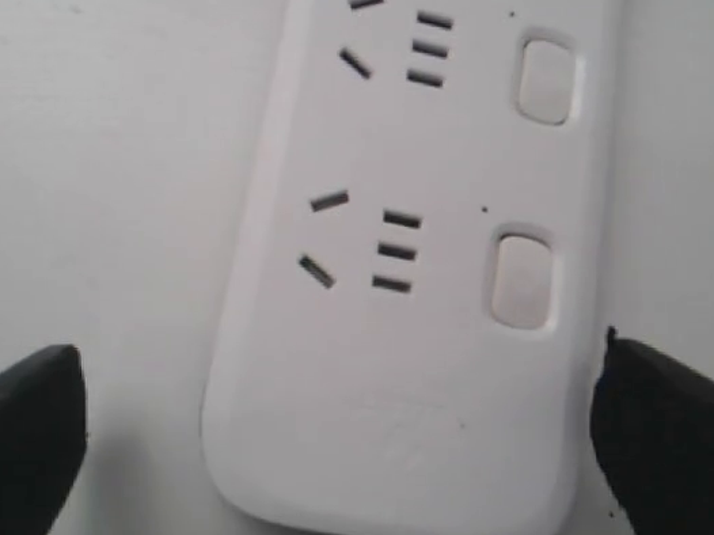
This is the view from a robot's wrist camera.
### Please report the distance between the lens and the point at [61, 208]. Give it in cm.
Roughly 14.6 centimeters.

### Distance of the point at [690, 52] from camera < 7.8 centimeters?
no

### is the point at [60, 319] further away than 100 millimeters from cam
yes

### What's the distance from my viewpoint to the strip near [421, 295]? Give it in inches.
The depth is 5.0 inches.

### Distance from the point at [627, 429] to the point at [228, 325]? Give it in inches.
Close to 2.8 inches.

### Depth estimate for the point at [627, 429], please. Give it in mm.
The depth is 115 millimeters.

